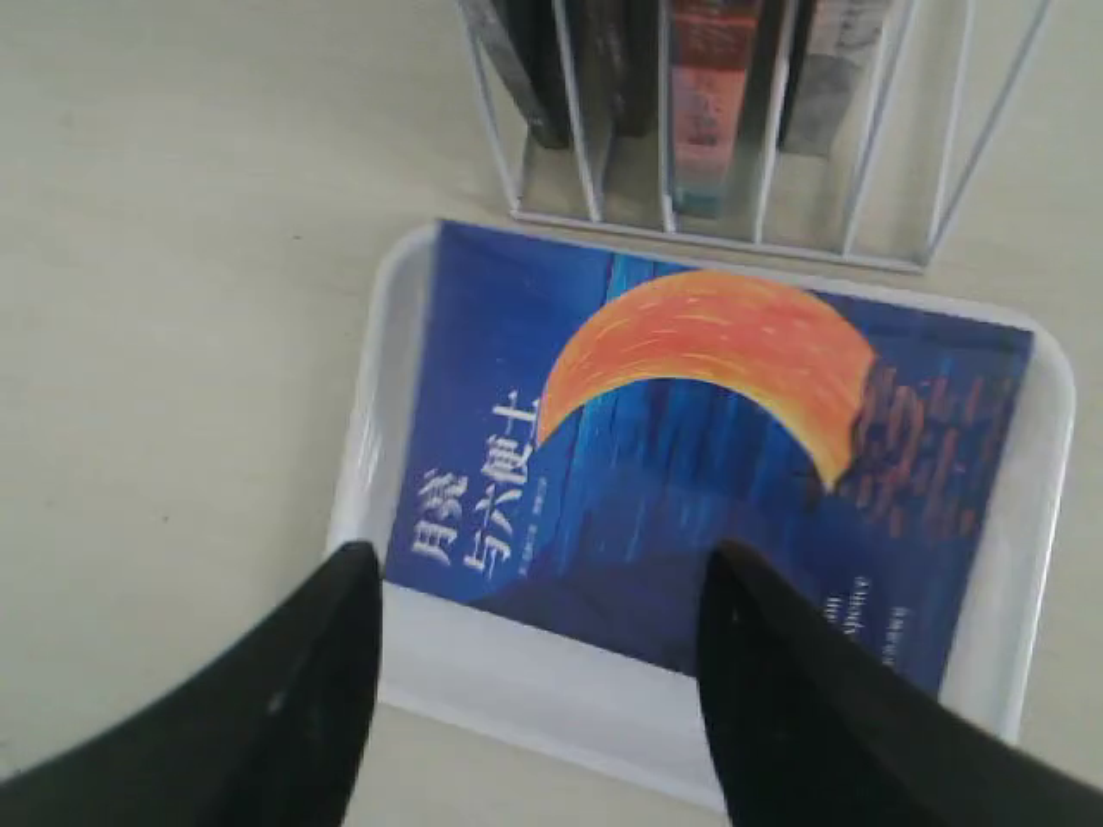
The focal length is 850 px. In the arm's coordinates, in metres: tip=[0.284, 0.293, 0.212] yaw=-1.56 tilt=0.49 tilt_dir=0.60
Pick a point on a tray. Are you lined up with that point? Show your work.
Tray: at (502, 681)
Spot straight below the gripper: (689, 487)
Gap right in the image: about -0.073 m
Gap up in the image: about -0.079 m
Image right, in the arm's axes = (cos(yaw), sin(yaw)) = (cos(-1.56), sin(-1.56)) = (0.011, -1.000)
Image up, in the arm's axes = (-sin(yaw), cos(yaw)) = (1.000, 0.011)
Move = gap right * image right + gap up * image up = -0.073 * (0.011, -1.000) + (-0.079) * (1.000, 0.011) = (-0.080, 0.072) m
New position = tip + move = (0.284, 0.293) + (-0.080, 0.072) = (0.204, 0.365) m
Length of the move = sqrt((-0.080)^2 + 0.072^2) = 0.108 m
Lined up (within 0.02 m)? 0.108 >= 0.02, so no
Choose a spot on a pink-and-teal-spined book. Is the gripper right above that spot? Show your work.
Pink-and-teal-spined book: at (710, 88)
Spot straight below the gripper: (689, 487)
Gap right in the image: about 0.014 m
Gap up in the image: about 0.105 m
Image right, in the arm's axes = (cos(yaw), sin(yaw)) = (cos(-1.56), sin(-1.56)) = (0.011, -1.000)
Image up, in the arm's axes = (-sin(yaw), cos(yaw)) = (1.000, 0.011)
Move = gap right * image right + gap up * image up = 0.014 * (0.011, -1.000) + 0.105 * (1.000, 0.011) = (0.105, -0.013) m
New position = tip + move = (0.284, 0.293) + (0.105, -0.013) = (0.389, 0.280) m
Length of the move = sqrt(0.105^2 + (-0.013)^2) = 0.106 m
Lined up (within 0.02 m)? 0.106 >= 0.02, so no
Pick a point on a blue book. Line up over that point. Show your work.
Blue book: at (690, 448)
Spot straight below the gripper: (689, 487)
Gap right in the image: about 0.000 m
Gap up in the image: about 0.015 m
Image right, in the arm's axes = (cos(yaw), sin(yaw)) = (cos(-1.56), sin(-1.56)) = (0.011, -1.000)
Image up, in the arm's axes = (-sin(yaw), cos(yaw)) = (1.000, 0.011)
Move = gap right * image right + gap up * image up = 0.000 * (0.011, -1.000) + 0.015 * (1.000, 0.011) = (0.015, 0.000) m
New position = tip + move = (0.284, 0.293) + (0.015, 0.000) = (0.299, 0.293) m
Length of the move = sqrt(0.015^2 + 0.000^2) = 0.015 m
Lined up before moving (within 0.02 m)? 0.015 < 0.02, so yes
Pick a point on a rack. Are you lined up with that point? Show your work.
Rack: at (724, 242)
Spot straight below the gripper: (689, 487)
Gap right in the image: about 0.010 m
Gap up in the image: about 0.095 m
Image right, in the arm's axes = (cos(yaw), sin(yaw)) = (cos(-1.56), sin(-1.56)) = (0.011, -1.000)
Image up, in the arm's axes = (-sin(yaw), cos(yaw)) = (1.000, 0.011)
Move = gap right * image right + gap up * image up = 0.010 * (0.011, -1.000) + 0.095 * (1.000, 0.011) = (0.095, -0.009) m
New position = tip + move = (0.284, 0.293) + (0.095, -0.009) = (0.379, 0.284) m
Length of the move = sqrt(0.095^2 + (-0.009)^2) = 0.095 m
Lined up (within 0.02 m)? 0.095 >= 0.02, so no
